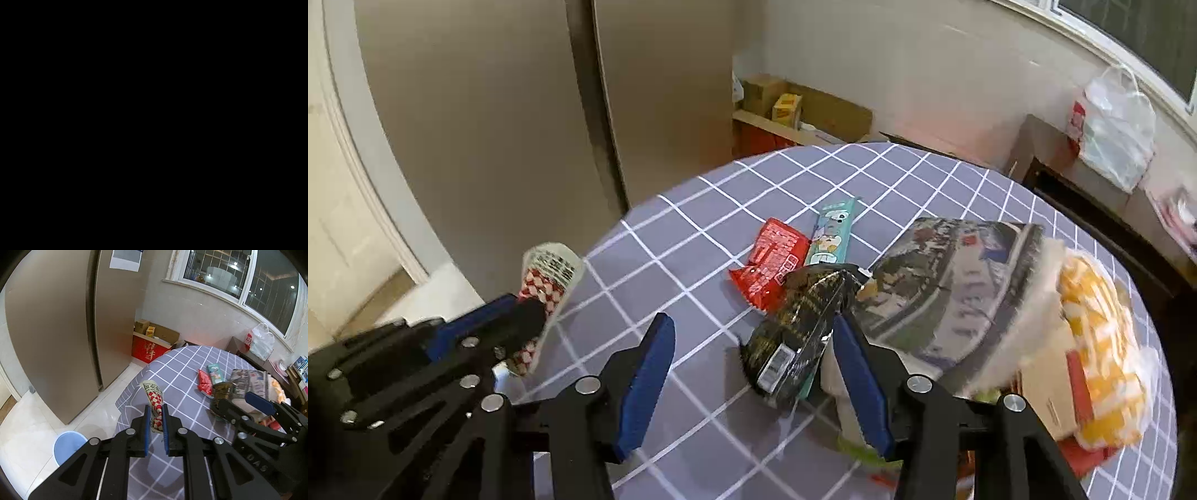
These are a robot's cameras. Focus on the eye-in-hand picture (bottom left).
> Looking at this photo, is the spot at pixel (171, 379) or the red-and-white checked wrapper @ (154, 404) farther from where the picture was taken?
the spot at pixel (171, 379)
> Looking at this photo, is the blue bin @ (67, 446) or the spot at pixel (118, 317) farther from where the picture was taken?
the spot at pixel (118, 317)
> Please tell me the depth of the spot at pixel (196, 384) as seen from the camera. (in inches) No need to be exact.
approximately 9 in
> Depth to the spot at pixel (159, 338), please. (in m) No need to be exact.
approximately 1.29 m
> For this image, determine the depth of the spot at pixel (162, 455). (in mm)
approximately 119 mm
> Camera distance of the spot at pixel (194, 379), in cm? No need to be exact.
approximately 23 cm
